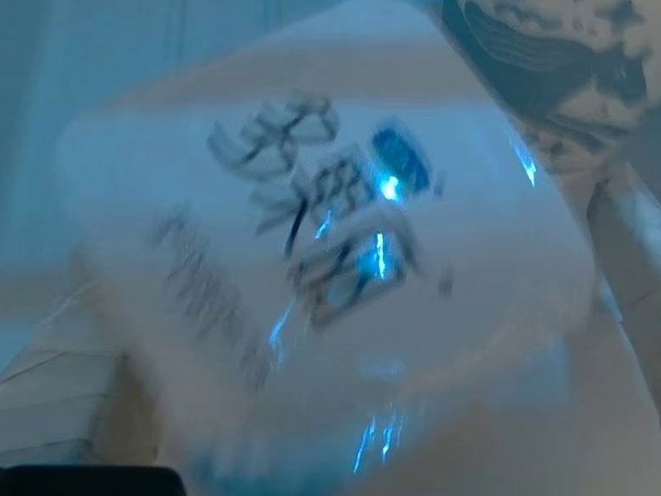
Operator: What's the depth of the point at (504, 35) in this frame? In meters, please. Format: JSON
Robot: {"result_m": 0.112}
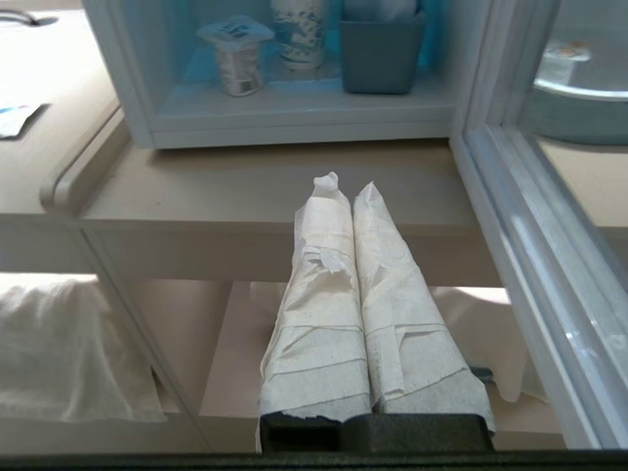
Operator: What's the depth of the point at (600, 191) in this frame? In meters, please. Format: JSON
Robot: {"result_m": 0.420}
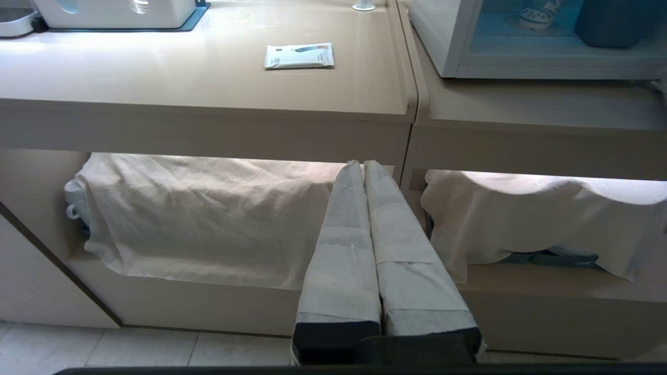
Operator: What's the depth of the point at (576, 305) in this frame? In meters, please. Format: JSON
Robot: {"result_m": 0.860}
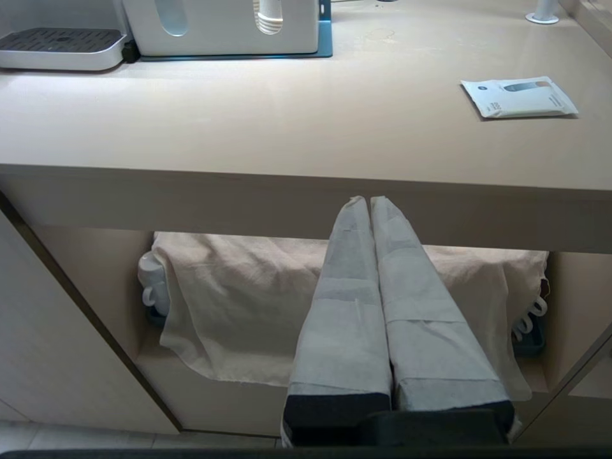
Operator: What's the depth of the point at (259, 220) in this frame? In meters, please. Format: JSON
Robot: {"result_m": 0.488}
